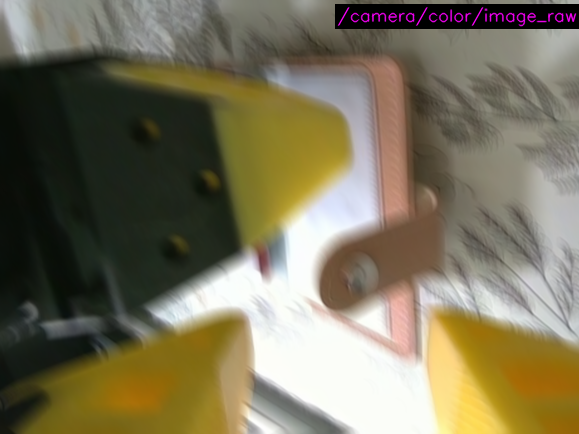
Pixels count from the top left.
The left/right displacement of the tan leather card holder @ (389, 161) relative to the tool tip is 1.8 centimetres right.
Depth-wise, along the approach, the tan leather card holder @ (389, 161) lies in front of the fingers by 7.1 centimetres.
